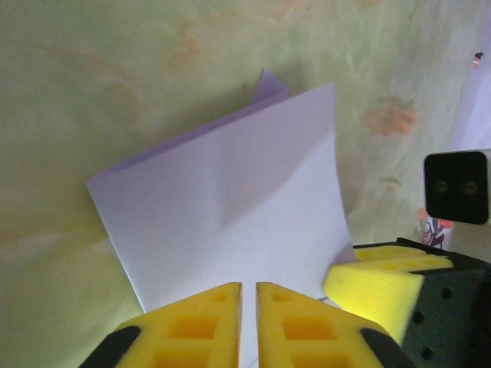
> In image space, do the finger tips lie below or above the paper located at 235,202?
below
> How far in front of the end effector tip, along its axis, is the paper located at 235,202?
around 2.3 cm
